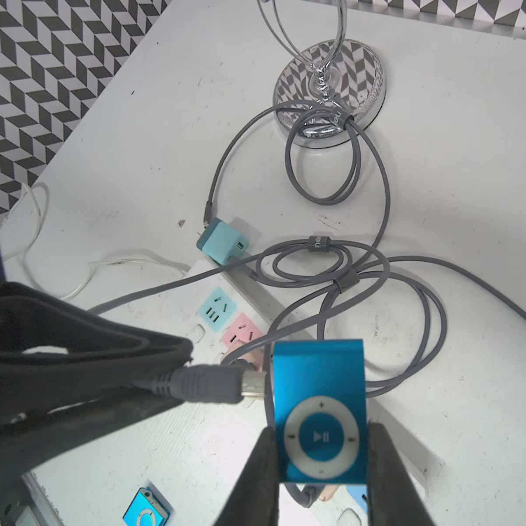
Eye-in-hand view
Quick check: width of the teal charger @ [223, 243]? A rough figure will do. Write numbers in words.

two inches

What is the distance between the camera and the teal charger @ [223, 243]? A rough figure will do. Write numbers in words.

thirteen inches

